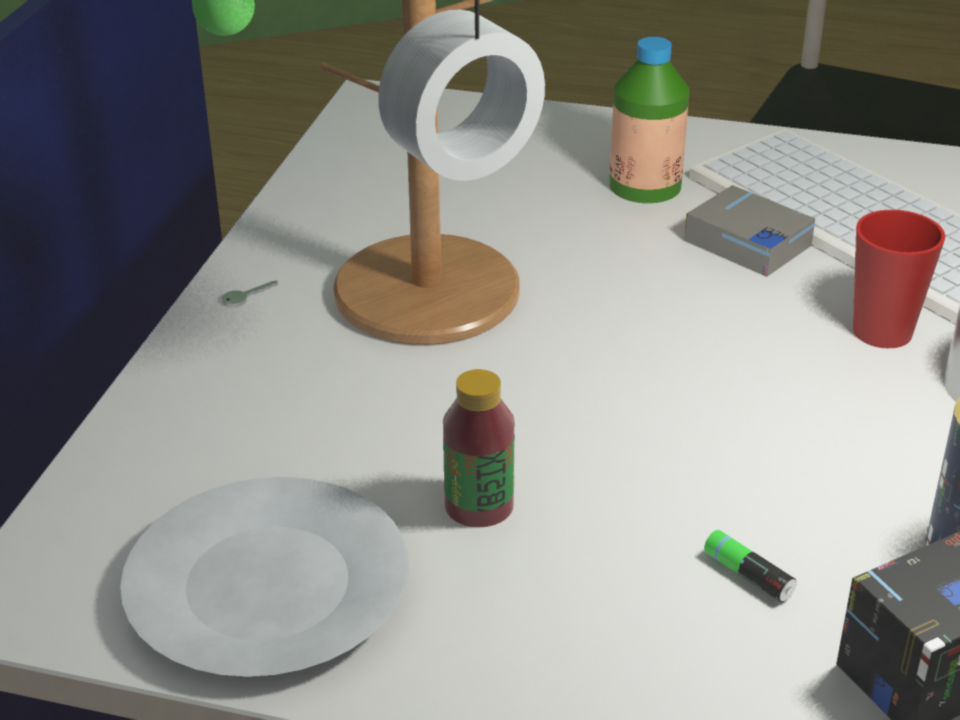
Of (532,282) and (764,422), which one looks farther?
(532,282)

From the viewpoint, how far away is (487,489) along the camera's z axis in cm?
105.2

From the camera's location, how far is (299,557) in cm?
104.2

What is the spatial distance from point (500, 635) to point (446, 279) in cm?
40.3

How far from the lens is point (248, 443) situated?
114.9 centimetres

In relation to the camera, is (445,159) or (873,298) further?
(873,298)

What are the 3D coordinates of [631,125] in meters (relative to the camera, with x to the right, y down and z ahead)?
(0.137, -0.213, 1.396)

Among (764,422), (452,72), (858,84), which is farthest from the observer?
(858,84)

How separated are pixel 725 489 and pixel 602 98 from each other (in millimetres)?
2513

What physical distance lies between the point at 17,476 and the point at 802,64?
1611 millimetres

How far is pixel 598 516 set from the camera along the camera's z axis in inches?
42.54

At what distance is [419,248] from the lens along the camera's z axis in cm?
127.4

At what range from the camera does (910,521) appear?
1.075m

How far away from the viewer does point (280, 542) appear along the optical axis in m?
1.054

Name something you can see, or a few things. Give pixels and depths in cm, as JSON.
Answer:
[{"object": "plate", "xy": [264, 576], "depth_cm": 102.7}]

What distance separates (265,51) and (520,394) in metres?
2.710

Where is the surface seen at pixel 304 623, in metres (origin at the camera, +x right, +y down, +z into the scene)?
(-0.113, 0.170, 0.992)

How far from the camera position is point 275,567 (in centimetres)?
103.4
